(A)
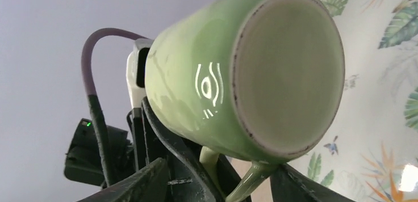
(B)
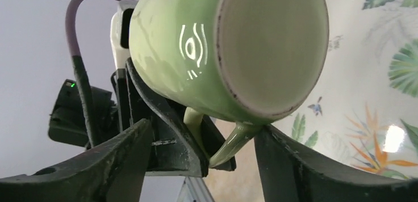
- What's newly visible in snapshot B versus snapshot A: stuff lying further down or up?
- Down
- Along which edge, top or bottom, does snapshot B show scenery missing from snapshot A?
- Bottom
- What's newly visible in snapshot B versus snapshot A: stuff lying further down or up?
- Down
